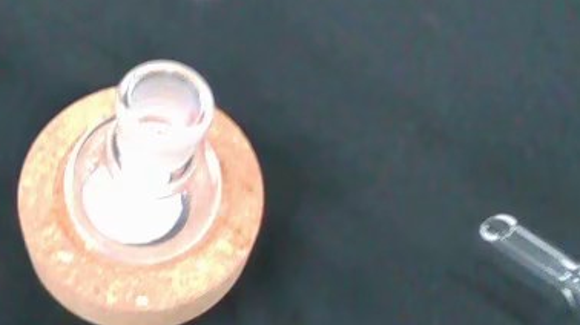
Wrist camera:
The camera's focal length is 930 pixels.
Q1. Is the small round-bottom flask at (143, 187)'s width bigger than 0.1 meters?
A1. Nope

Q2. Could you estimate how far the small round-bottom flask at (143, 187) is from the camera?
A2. Somewhere near 29.1 centimeters.

